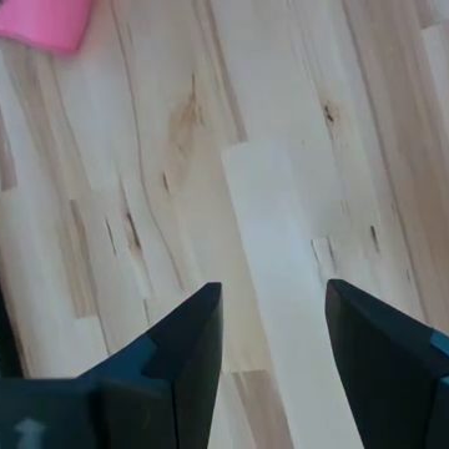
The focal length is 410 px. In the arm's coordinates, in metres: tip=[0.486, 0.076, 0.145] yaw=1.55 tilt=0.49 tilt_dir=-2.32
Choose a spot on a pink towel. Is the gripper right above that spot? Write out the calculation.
Pink towel: at (44, 23)
Going straight down, the gripper lands at: (343, 253)
Offset right in the image ≈ -0.202 m
Offset up in the image ≈ 0.162 m
Image right, in the arm's axes = (cos(yaw), sin(yaw)) = (cos(1.55), sin(1.55)) = (0.021, 1.000)
Image up, in the arm's axes = (-sin(yaw), cos(yaw)) = (-1.000, 0.021)
Move = offset right × image right + offset up × image up = -0.202 × (0.021, 1.000) + 0.162 × (-1.000, 0.021) = (-0.166, -0.199) m
Goal = tip + move = (0.486, 0.076) + (-0.166, -0.199) = (0.320, -0.123) m
Length of the move = √((-0.166)² + (-0.199)²) = 0.259 m
Lined up (within 0.02 m)? 0.259 ≥ 0.02, so no
